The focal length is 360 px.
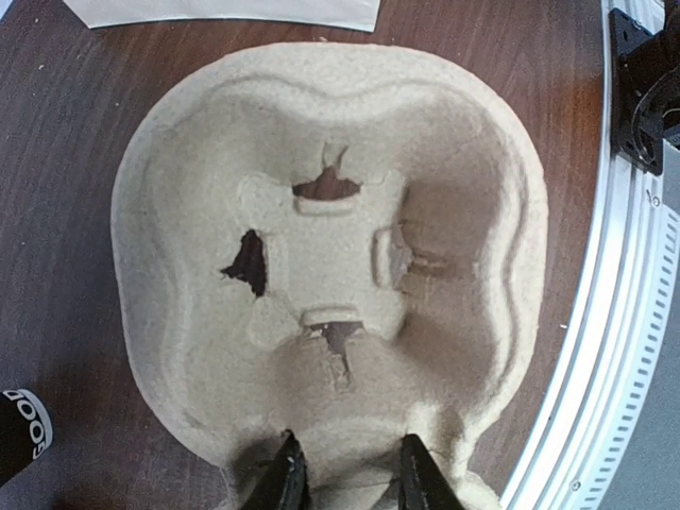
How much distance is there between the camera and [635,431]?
0.805 ft

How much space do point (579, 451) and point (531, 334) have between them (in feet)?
0.87

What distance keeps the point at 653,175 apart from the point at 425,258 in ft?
1.05

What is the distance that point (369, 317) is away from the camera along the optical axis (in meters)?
0.12

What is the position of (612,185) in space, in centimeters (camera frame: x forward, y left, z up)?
(25.3, -23.2, 7.1)

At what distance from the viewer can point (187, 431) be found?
7.6 cm

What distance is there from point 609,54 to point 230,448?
1.443 ft

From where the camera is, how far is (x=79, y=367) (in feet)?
0.74

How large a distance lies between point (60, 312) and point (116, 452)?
124 millimetres

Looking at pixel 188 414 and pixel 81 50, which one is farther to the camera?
pixel 81 50

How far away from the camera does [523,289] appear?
8.4cm

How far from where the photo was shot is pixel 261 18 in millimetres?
240

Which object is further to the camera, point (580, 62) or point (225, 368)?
point (580, 62)

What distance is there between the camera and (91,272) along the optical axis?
0.23 meters

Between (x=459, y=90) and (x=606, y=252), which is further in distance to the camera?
(x=606, y=252)

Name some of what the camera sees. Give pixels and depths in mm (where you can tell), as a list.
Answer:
- metal rail (606, 352): 247 mm
- carrier (320, 267)

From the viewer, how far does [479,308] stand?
3.53 inches

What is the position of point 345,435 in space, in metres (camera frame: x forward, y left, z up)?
(0.084, 0.001, -0.043)
